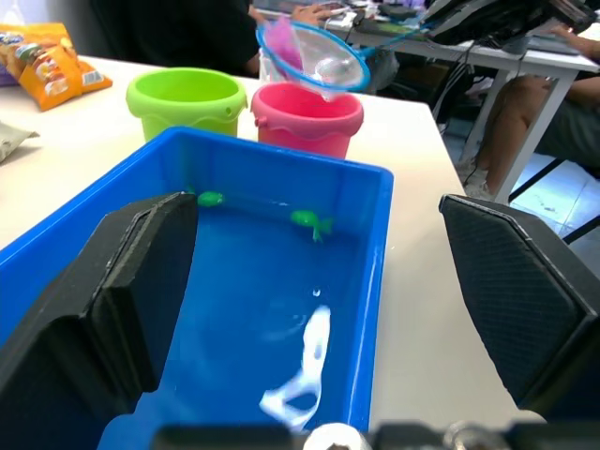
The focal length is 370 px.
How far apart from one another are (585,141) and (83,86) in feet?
4.582

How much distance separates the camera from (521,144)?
1195mm

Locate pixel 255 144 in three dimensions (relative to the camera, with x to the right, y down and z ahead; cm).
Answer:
(-3.6, -6.5, 30.8)

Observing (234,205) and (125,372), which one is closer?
(125,372)

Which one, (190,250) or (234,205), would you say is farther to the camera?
(234,205)

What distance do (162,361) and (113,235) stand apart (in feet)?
0.089

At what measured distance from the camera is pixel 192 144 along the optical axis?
0.320 m

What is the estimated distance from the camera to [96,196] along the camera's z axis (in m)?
0.240

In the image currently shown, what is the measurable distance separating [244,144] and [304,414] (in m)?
0.207

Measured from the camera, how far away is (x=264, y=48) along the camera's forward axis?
1.050 ft

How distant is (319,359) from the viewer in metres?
0.229

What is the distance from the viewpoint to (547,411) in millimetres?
65

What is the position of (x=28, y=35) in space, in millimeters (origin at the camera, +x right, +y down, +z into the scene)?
(-388, -270, 523)

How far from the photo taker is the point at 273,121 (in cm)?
33.5

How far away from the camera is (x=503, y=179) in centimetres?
128.8

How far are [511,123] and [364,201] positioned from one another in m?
1.220

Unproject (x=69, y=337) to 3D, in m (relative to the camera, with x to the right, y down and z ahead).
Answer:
(-0.034, 0.017, 0.055)

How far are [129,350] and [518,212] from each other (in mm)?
80

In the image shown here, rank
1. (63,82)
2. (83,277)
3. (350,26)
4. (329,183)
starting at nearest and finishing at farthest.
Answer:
(83,277), (329,183), (63,82), (350,26)

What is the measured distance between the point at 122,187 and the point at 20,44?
0.419 m

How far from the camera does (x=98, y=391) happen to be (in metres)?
0.062

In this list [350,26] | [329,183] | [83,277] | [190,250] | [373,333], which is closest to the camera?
[83,277]

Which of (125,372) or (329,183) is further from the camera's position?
(329,183)
